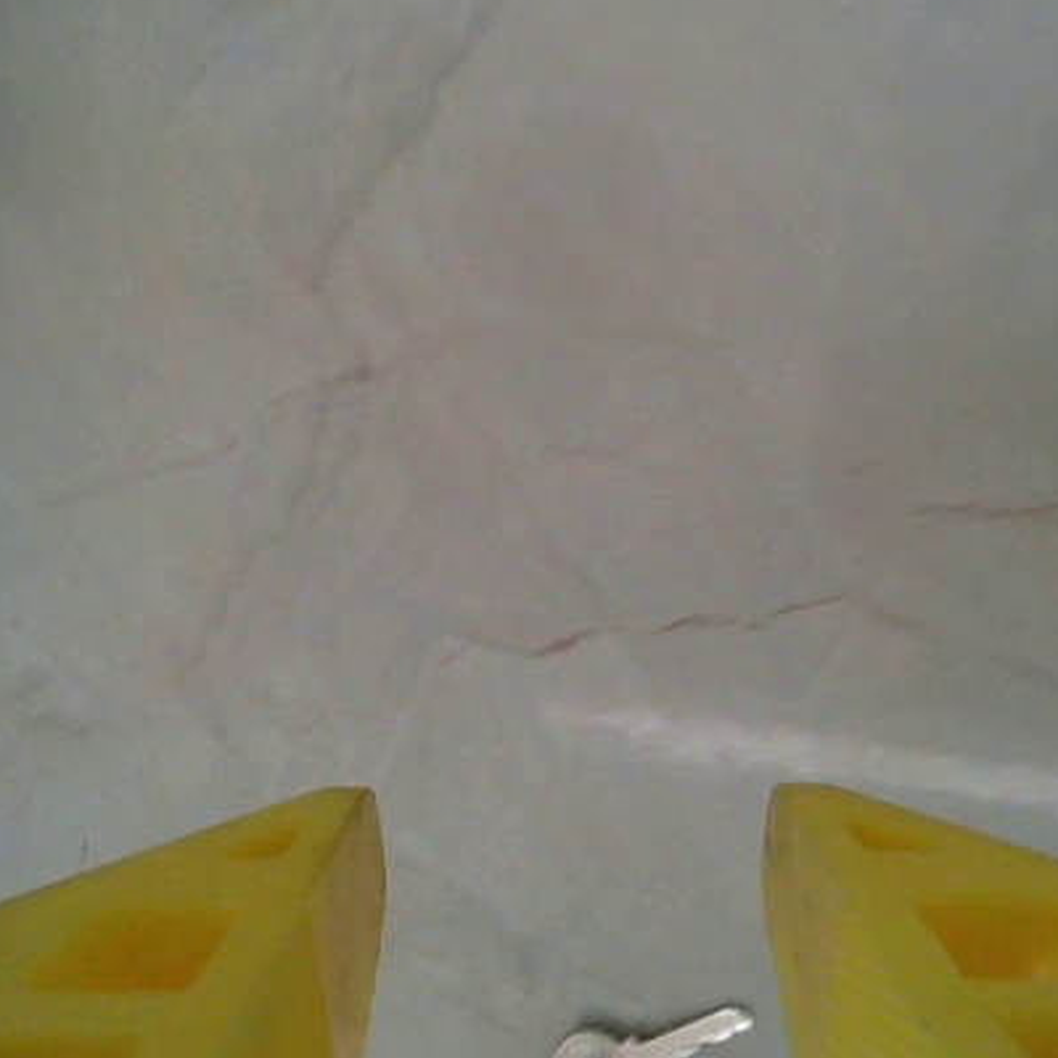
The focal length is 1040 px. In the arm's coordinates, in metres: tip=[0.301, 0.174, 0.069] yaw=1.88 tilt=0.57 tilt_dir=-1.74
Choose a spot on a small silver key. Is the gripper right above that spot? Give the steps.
Small silver key: pixel (728, 1024)
Where the gripper would land: (778, 625)
Offset right in the image ~ -0.006 m
Offset up in the image ~ -0.068 m
Image right, in the arm's axes = (cos(yaw), sin(yaw)) = (cos(1.88), sin(1.88)) = (-0.304, 0.953)
Image up, in the arm's axes = (-sin(yaw), cos(yaw)) = (-0.953, -0.304)
Move = offset right * image right + offset up * image up = -0.006 * (-0.304, 0.953) + (-0.068) * (-0.953, -0.304) = (0.067, 0.015) m
Goal = tip + move = (0.301, 0.174) + (0.067, 0.015) = (0.368, 0.189) m
Length of the move = sqrt(0.067**2 + 0.015**2) = 0.069 m
Lined up (within 0.02 m)? 0.069 >= 0.02, so no
